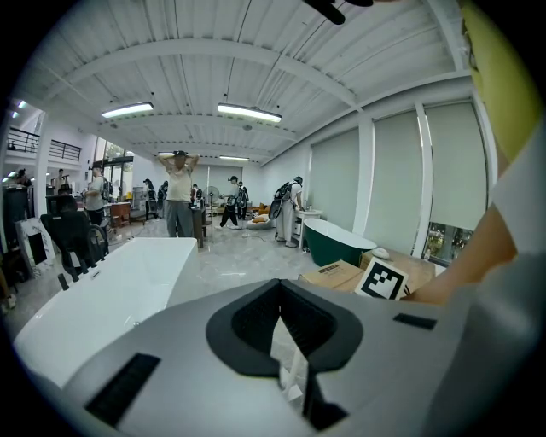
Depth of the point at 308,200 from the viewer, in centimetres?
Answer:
approximately 347.9 centimetres
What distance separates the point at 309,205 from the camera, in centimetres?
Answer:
approximately 345.7 centimetres
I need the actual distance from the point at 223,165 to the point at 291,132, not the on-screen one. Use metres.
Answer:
approximately 3.076 metres
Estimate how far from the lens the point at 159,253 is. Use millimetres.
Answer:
approximately 793 millimetres
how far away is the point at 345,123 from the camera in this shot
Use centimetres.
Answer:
approximately 203.5 centimetres
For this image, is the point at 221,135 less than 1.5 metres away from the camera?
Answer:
no
